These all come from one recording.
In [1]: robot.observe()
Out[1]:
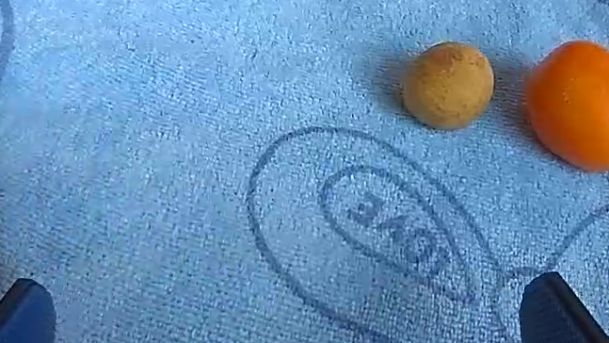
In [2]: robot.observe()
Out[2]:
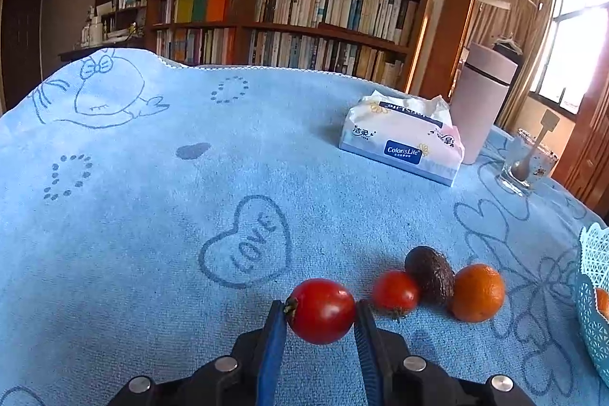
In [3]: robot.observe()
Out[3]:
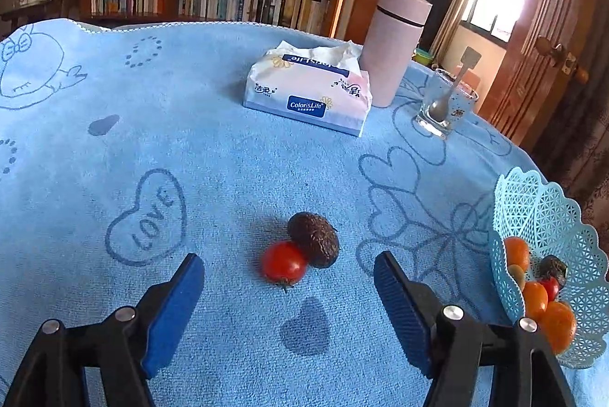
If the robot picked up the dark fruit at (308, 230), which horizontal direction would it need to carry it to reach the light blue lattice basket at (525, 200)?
Right
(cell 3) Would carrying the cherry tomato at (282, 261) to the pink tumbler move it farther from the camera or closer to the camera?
Farther
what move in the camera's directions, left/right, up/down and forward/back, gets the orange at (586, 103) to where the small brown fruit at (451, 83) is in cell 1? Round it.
Left 0.04 m, then up 0.01 m, then forward 0.01 m
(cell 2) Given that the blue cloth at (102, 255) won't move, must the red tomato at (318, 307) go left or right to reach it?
Left
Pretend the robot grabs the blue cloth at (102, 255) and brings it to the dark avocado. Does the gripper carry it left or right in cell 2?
Right
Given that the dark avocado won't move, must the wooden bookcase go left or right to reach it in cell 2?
Right
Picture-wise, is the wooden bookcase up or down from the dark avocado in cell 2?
Up
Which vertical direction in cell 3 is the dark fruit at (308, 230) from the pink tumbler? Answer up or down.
Down
